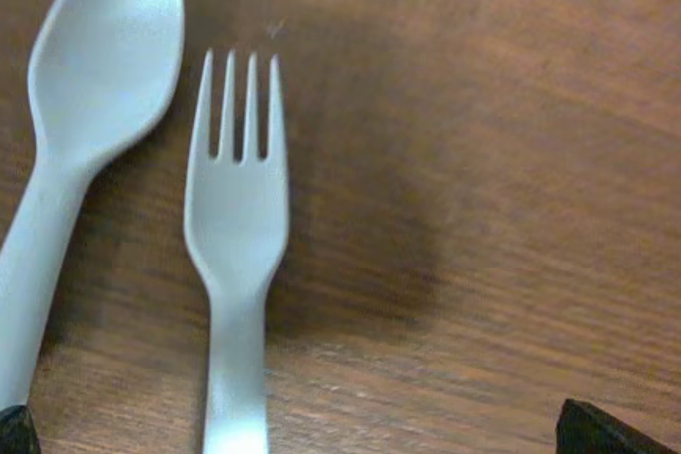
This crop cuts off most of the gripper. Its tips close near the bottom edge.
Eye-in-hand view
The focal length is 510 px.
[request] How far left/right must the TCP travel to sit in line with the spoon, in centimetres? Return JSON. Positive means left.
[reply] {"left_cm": 4.3}
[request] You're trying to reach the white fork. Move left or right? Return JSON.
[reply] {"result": "left"}
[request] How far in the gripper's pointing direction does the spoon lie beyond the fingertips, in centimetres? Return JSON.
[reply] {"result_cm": 6.0}
